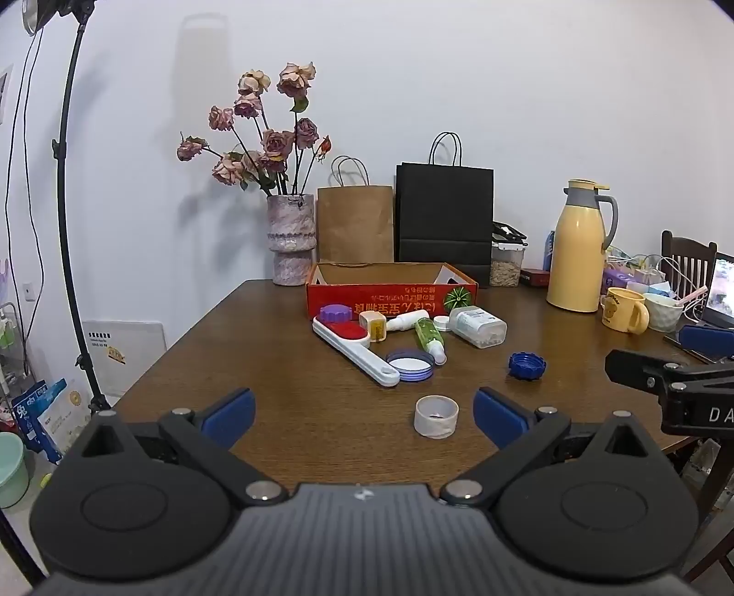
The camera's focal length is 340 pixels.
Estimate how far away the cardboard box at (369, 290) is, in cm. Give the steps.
True size ≈ 32.1 cm
Edge pixels: (306, 291), (476, 289)
Size in the image = √((476 - 306)² + (291 - 289)²) = 170 px
Distance = focal length · true size / size in the image = 340 · 32.1 / 170 = 64.2 cm
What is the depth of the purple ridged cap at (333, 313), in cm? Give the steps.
True size ≈ 5.2 cm
Edge pixels: (319, 313), (352, 313)
Size in the image = 352 - 319 = 33 px
Distance = focal length · true size / size in the image = 340 · 5.2 / 33 = 53.6 cm
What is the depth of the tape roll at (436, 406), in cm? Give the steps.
True size ≈ 4.2 cm
Edge pixels: (414, 414), (457, 419)
Size in the image = √((457 - 414)² + (419 - 414)²) = 43 px
Distance = focal length · true size / size in the image = 340 · 4.2 / 43 = 33.2 cm
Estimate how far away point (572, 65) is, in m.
0.782
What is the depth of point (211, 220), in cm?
92.8
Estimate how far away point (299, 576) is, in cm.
3.8
